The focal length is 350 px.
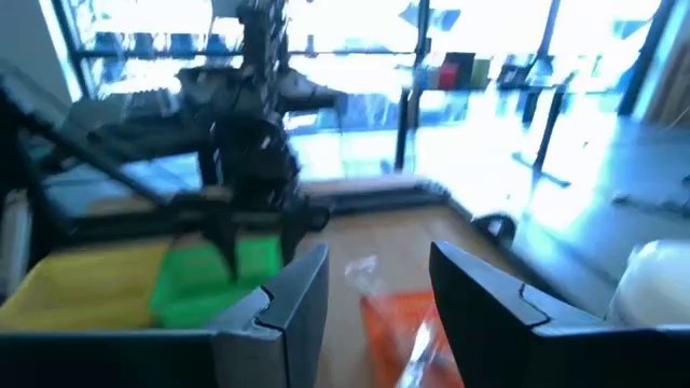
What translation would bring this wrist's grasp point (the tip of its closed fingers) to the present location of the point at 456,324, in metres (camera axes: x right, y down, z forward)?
(0.015, 0.014, -0.024)

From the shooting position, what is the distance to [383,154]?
3260mm

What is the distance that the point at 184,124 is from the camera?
0.964 meters

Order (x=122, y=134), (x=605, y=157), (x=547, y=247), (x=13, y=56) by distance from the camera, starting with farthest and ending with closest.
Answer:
(x=605, y=157) → (x=13, y=56) → (x=547, y=247) → (x=122, y=134)

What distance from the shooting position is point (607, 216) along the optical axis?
8.198ft

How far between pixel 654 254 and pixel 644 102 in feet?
17.746

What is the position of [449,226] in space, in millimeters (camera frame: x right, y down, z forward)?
(186, 65, 667)

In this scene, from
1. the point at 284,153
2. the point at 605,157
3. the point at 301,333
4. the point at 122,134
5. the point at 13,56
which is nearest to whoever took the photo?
the point at 301,333

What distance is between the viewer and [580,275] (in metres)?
1.908

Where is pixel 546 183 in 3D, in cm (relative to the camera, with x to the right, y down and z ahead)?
(166.6, -8.0, 297.0)

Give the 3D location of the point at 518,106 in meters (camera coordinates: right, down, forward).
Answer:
(1.876, -0.982, 3.910)

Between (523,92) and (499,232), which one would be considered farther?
(523,92)

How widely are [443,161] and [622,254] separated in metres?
1.609

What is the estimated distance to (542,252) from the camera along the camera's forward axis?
2091 millimetres

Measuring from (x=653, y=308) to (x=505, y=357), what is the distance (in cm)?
21.5

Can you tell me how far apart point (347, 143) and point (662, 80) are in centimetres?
386.0

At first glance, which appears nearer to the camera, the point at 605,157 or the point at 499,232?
the point at 499,232

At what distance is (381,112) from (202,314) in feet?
11.122

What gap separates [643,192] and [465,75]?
1.840m

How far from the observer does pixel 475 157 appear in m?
3.459

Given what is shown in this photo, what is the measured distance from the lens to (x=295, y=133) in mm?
3551

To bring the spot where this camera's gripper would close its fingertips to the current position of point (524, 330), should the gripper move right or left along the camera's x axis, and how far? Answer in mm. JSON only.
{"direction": "right", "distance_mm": 19}

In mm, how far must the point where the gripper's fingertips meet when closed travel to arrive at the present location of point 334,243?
505

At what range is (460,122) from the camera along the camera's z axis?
3.818 metres

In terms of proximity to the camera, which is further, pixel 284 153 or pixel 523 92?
pixel 523 92

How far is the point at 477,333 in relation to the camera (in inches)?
2.95

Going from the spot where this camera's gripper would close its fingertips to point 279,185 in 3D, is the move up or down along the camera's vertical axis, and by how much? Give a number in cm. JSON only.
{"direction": "up", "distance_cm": 2.7}
